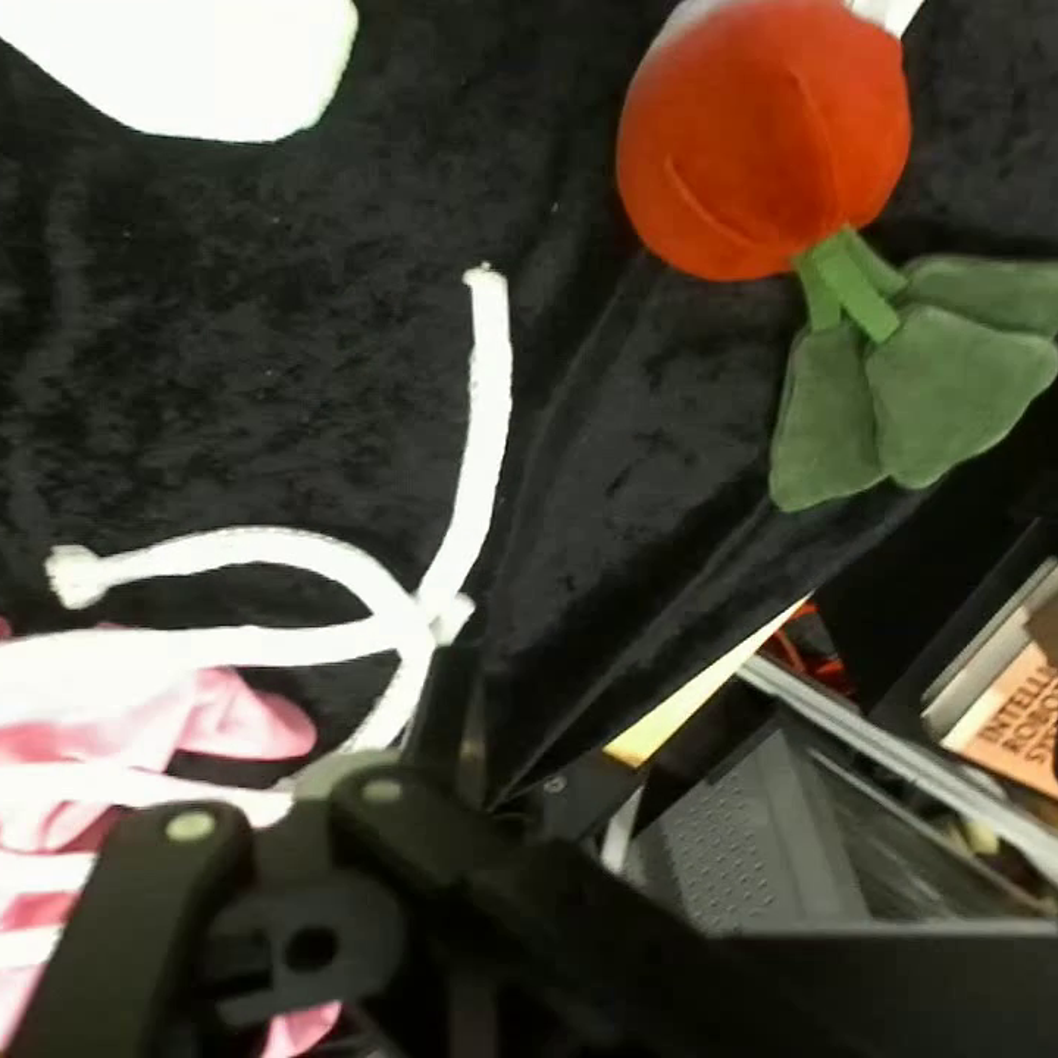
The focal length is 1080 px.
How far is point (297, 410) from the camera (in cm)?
37.5
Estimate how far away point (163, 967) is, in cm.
8.8
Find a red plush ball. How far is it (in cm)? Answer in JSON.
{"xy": [766, 127], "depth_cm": 27.4}
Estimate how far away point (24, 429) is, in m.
0.373
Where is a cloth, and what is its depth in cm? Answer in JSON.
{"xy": [197, 714], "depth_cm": 39.0}
